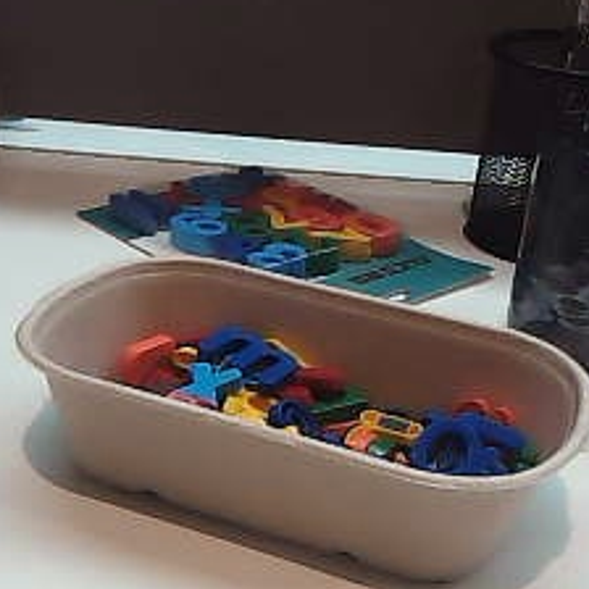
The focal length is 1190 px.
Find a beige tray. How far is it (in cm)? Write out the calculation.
Position in the image: (408, 521)
Endpoints: (19, 347), (548, 476)
Apparent size = √((548 − 19)² + (476 − 347)²) = 545 px
Real size ≈ 16.9 cm
Distance = focal length × real size / apparent size = 1190 × 16.9 / 545 = 36.9 cm
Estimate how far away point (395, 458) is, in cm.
40.2
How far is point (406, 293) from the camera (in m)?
0.565
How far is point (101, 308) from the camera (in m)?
0.437
